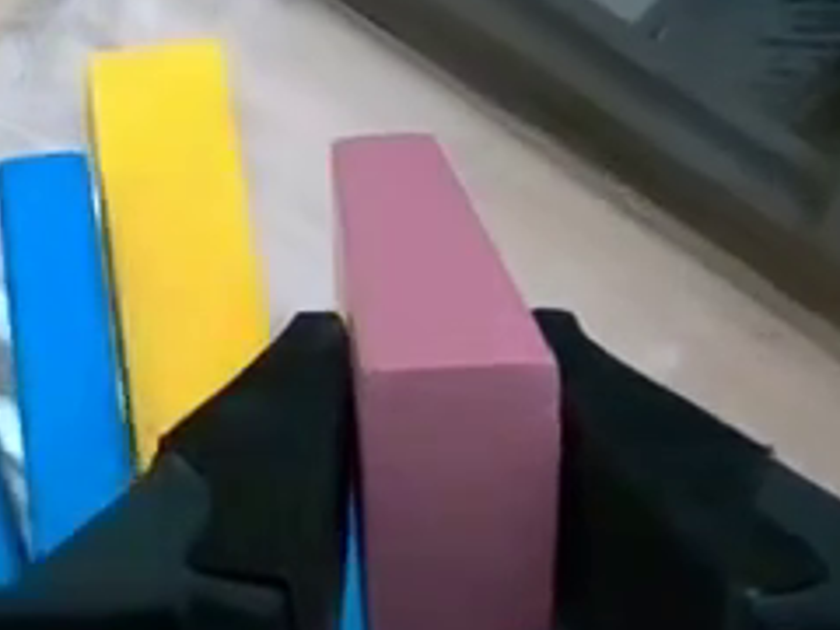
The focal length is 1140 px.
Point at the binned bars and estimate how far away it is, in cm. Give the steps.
Position in the image: (47, 369)
Opposite edges: (15, 359), (116, 349)
Apparent size = sqrt((116 - 15)^2 + (359 - 349)^2) = 101 px
Real size: about 1.5 cm
Depth = focal length * real size / apparent size = 1140 * 1.5 / 101 = 16.9 cm
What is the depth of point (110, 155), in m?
0.189
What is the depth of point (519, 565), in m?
0.085
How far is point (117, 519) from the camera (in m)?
0.066
